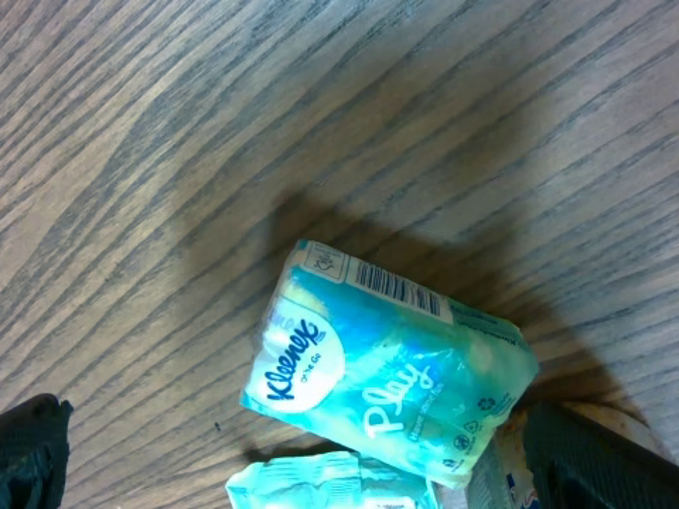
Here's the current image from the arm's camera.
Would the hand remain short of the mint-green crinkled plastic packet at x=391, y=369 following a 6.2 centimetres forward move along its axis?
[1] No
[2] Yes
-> [1]
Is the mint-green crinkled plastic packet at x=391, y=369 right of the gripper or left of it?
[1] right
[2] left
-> [1]
